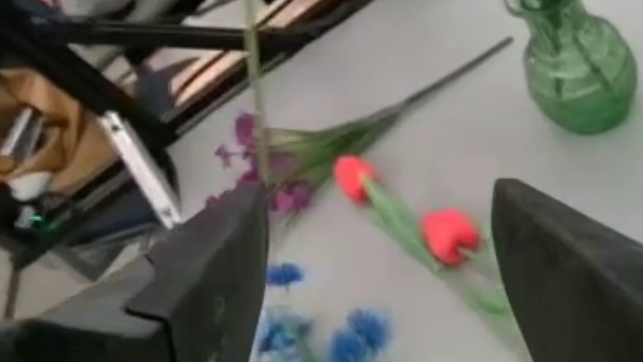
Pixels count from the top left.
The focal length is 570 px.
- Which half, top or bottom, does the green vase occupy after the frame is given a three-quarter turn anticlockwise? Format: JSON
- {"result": "bottom"}
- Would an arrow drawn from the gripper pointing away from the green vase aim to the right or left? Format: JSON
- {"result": "left"}
